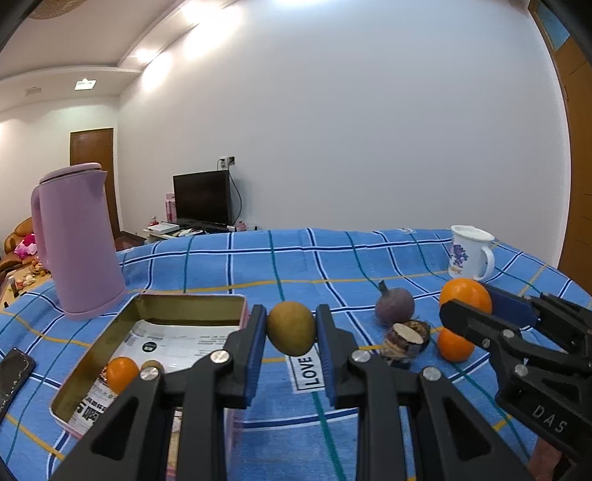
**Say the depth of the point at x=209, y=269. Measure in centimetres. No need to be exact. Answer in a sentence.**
Along the camera's viewing axis, the point at x=209, y=269 is 38 centimetres out.

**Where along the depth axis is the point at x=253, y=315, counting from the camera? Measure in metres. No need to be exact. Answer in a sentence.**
From the lens, the point at x=253, y=315 is about 0.11 metres away.

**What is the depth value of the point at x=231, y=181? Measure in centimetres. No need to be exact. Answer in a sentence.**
The z-distance from the camera to the point at x=231, y=181 is 187 centimetres.

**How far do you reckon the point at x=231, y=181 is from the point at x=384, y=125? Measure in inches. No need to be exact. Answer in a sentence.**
The vector from the point at x=231, y=181 to the point at x=384, y=125 has a length of 49 inches.

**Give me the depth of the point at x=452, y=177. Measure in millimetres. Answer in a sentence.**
The point at x=452, y=177 is at a depth of 1085 millimetres.

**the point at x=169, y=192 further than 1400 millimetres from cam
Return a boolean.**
true

